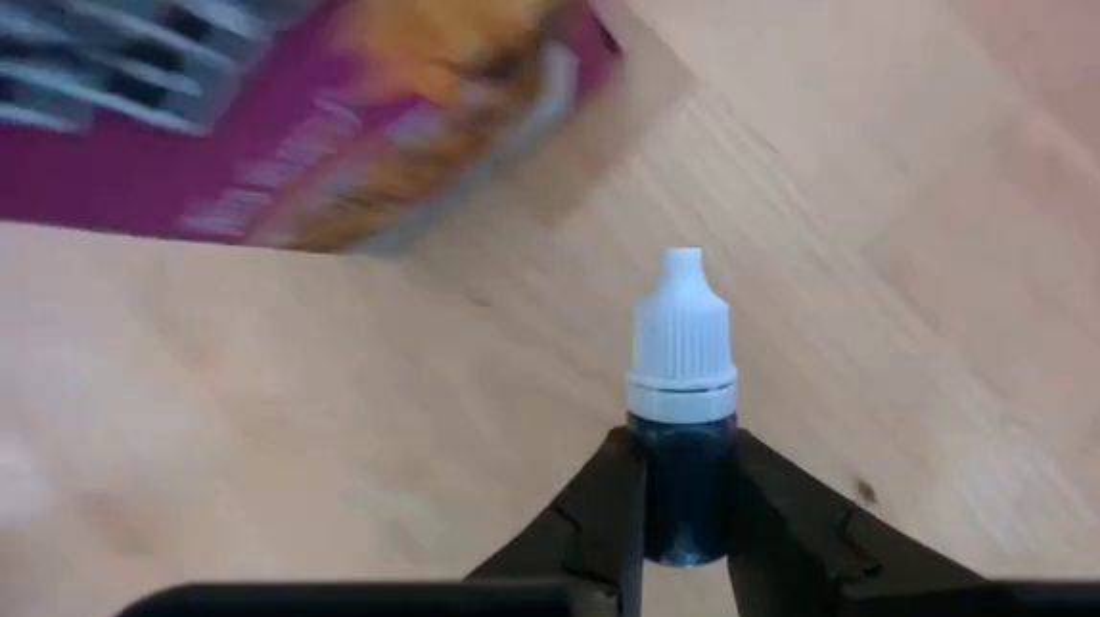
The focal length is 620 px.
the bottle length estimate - 5 centimeters.
